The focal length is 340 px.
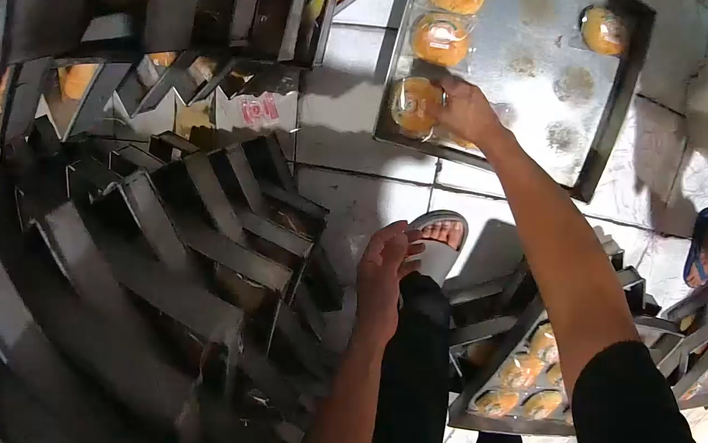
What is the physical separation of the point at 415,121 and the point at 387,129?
5.6 cm

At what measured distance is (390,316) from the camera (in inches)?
16.13

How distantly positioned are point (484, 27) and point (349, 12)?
332 millimetres

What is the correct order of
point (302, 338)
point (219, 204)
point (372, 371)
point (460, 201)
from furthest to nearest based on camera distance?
point (460, 201), point (302, 338), point (219, 204), point (372, 371)

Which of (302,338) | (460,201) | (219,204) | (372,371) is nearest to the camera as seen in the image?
(372,371)

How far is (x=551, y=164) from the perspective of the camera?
59.9 cm

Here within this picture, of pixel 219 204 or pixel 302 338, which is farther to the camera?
pixel 302 338

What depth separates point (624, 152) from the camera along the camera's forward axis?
546mm

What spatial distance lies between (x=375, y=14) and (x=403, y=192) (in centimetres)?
42.6

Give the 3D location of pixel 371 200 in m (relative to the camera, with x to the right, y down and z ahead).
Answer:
(0.038, -0.044, 0.729)

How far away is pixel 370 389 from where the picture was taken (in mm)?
382

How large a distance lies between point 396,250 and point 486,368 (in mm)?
432

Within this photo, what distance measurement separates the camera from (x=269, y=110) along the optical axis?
678 mm

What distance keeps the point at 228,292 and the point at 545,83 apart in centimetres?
65.9

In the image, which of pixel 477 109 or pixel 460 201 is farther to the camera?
pixel 460 201

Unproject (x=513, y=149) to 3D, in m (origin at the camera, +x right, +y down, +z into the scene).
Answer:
(0.197, -0.090, 0.383)

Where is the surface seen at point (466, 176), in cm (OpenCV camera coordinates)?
(23.0, -9.2, 66.6)

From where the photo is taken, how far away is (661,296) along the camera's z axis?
649 millimetres

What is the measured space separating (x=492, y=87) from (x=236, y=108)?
53.5 cm

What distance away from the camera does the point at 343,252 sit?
0.790 meters

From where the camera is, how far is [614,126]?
50.1 centimetres

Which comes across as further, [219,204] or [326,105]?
[326,105]

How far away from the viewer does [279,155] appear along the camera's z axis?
700mm
